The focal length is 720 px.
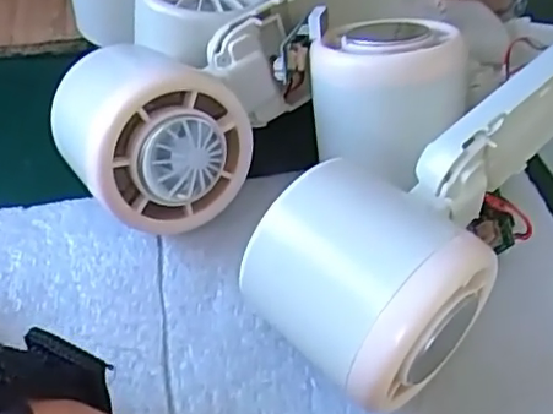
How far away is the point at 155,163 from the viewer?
0.27 m

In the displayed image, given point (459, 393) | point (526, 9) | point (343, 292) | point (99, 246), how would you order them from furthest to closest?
point (526, 9) → point (99, 246) → point (459, 393) → point (343, 292)

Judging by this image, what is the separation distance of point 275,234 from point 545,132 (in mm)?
123

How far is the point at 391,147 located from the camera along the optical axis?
221 mm

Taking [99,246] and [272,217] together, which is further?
[99,246]

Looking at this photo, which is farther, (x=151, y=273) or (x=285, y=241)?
(x=151, y=273)

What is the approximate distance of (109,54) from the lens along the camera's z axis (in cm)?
25.7

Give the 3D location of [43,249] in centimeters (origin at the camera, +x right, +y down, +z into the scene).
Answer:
(-7.9, 1.4, 25.0)

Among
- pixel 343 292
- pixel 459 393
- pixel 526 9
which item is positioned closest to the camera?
pixel 343 292

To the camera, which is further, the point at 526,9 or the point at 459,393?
the point at 526,9

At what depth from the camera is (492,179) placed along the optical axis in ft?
0.82

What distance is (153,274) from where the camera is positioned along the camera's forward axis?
24.2cm

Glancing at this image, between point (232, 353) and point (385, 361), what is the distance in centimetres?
5.6

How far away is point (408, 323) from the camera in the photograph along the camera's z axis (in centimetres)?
18.2

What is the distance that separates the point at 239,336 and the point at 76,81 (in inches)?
4.16

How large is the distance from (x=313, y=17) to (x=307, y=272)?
0.336 ft

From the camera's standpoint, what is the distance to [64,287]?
239mm

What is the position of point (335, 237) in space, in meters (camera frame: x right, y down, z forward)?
(0.016, 0.008, 0.201)

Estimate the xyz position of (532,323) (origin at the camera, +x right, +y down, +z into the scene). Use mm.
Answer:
(84, 38, 236)

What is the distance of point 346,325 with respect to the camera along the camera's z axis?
19.8cm

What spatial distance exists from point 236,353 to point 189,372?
15 millimetres

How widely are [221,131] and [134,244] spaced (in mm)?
49

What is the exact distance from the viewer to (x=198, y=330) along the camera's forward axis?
0.23 meters
